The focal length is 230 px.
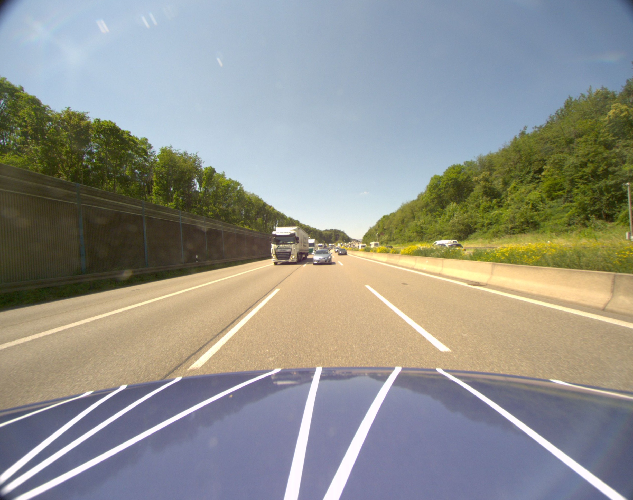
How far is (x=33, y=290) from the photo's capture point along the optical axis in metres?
8.22

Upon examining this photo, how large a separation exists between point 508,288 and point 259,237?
38548 millimetres

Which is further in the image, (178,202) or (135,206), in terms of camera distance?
(178,202)

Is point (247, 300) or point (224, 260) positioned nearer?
point (247, 300)

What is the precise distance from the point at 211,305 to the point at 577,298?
9.60 meters

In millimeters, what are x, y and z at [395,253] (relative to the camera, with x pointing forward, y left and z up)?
(23387, -7954, -403)

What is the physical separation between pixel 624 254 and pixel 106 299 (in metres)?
15.5

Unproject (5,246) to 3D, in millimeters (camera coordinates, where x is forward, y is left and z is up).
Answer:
(8698, 11355, 130)

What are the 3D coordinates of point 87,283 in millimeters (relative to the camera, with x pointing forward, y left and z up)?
(10139, 9780, -1442)

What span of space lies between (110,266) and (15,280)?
12.9 feet

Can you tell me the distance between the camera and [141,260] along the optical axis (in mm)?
15000

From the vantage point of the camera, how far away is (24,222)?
30.6ft

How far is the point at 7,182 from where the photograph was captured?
895 cm

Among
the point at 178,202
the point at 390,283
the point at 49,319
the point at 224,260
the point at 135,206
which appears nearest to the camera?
the point at 49,319

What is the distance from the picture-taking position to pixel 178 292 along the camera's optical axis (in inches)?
387

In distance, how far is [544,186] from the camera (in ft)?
130

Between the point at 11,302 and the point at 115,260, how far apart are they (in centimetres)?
548

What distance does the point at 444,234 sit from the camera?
65.0m

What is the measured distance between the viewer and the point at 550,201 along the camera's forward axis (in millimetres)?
38303

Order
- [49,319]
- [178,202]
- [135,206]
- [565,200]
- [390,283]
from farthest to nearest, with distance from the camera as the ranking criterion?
[178,202] > [565,200] > [135,206] > [390,283] > [49,319]

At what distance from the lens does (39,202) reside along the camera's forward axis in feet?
32.4

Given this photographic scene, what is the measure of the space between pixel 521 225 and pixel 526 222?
0.87 m

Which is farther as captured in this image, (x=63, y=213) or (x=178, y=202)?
(x=178, y=202)
